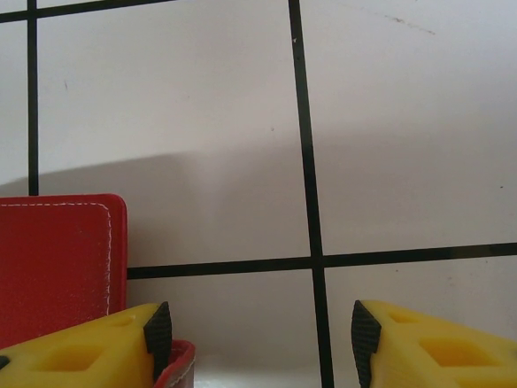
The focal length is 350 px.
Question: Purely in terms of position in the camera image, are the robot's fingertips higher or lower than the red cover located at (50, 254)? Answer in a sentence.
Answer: The robot's fingertips are lower in the camera image.

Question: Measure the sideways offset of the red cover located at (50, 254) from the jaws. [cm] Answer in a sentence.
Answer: The side offset from the fingertips to the red cover located at (50, 254) works out to 6.2 centimetres to the left.

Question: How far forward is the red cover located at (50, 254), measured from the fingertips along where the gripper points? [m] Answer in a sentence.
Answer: To be level with the red cover located at (50, 254), the gripper must still advance 0.015 metres.

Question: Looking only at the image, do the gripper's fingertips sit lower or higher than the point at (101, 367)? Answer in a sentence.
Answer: In the image, the gripper's fingertips appear higher than the point at (101, 367).

